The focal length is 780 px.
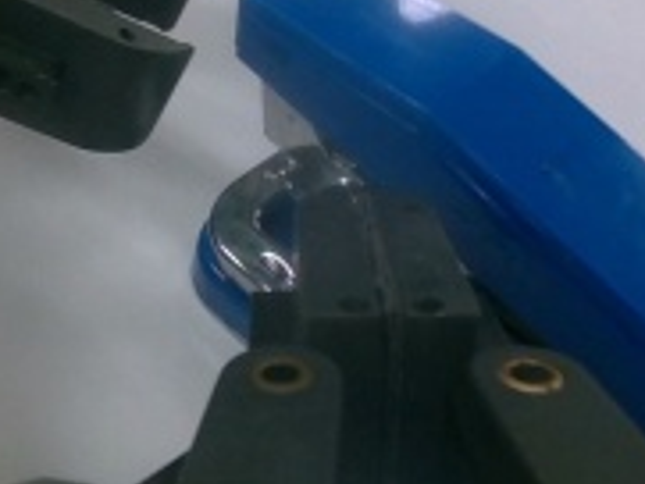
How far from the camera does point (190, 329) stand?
15.0 centimetres

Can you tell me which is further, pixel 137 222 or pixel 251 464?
pixel 137 222

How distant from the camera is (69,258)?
16.2cm

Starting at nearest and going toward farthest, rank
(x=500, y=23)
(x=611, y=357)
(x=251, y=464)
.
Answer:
(x=251, y=464)
(x=611, y=357)
(x=500, y=23)

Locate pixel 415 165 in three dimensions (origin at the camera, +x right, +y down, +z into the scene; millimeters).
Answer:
(13, -11, 110)

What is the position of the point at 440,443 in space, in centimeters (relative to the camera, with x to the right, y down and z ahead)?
(1.0, 1.8, 7.0)

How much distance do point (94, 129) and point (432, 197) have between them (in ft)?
0.190

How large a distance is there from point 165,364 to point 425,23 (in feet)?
0.253

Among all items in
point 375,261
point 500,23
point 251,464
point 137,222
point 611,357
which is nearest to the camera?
point 251,464

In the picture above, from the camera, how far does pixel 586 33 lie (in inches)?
8.30

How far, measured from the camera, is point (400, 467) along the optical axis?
0.070 metres

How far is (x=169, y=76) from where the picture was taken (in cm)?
12.6

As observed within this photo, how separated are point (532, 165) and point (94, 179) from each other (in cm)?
11.0

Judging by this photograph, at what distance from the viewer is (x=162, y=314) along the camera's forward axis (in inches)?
6.00

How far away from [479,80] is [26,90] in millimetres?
70

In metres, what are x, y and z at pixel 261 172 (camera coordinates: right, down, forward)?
(-0.012, -0.014, 0.154)

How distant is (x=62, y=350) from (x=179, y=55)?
62 millimetres

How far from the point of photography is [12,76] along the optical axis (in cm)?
11.7

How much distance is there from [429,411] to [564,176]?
0.158 feet

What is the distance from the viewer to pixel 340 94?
0.370 ft

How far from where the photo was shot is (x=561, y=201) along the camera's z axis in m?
0.102

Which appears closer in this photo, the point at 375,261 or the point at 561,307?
the point at 375,261

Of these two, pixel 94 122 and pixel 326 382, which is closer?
pixel 326 382
